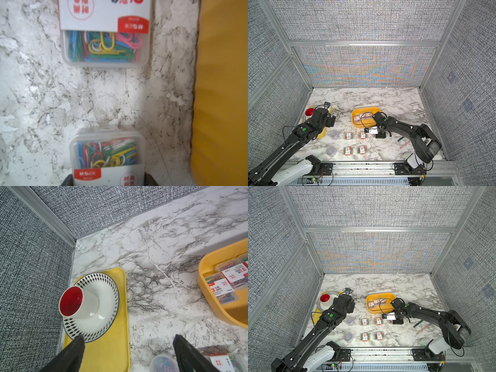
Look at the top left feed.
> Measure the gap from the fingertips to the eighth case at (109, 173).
0.014 metres
